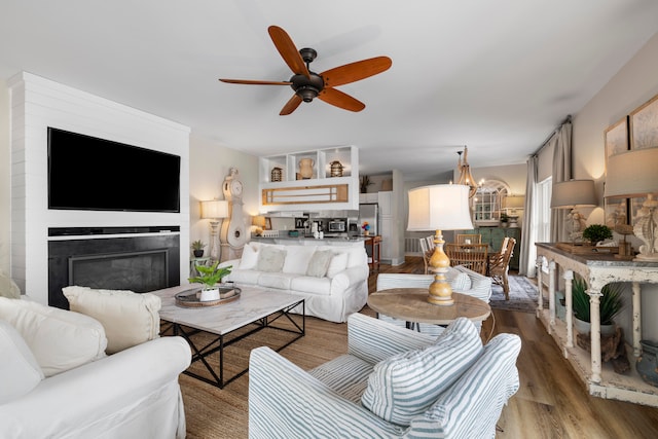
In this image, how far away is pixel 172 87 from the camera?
123 inches

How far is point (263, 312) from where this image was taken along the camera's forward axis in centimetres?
235

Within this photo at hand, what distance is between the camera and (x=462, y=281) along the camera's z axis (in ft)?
7.42

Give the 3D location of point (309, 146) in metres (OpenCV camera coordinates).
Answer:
(-0.35, -1.35, 5.43)

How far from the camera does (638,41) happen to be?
7.57 ft

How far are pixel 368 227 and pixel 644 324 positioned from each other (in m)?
5.87

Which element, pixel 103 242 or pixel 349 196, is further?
pixel 349 196

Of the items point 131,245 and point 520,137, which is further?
point 520,137

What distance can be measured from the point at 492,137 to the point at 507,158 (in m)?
2.00

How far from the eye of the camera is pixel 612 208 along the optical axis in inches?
107

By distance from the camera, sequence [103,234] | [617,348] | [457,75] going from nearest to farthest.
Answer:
[617,348], [457,75], [103,234]

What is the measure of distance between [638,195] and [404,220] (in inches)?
288

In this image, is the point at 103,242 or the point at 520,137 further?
the point at 520,137

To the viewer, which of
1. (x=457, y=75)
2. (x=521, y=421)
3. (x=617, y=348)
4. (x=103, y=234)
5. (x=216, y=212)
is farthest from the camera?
(x=216, y=212)

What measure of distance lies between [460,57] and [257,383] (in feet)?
9.30

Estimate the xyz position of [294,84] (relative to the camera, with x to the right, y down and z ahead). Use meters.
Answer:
(-0.26, -1.03, 2.25)

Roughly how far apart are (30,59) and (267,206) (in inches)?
157

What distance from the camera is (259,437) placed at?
1.21 meters

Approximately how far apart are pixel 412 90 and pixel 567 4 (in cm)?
141

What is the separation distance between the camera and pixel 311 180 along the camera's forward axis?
5648mm

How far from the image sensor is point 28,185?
2844 millimetres

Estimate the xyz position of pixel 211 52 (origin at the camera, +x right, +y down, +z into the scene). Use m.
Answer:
(-0.99, -1.40, 2.47)

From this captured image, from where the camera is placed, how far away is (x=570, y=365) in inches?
93.8
